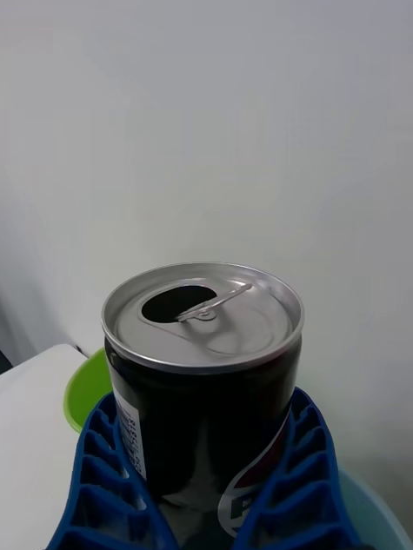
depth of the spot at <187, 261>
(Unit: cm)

Approximately 35.0 cm.

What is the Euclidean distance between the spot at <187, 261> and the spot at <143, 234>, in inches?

Approximately 2.8 in.

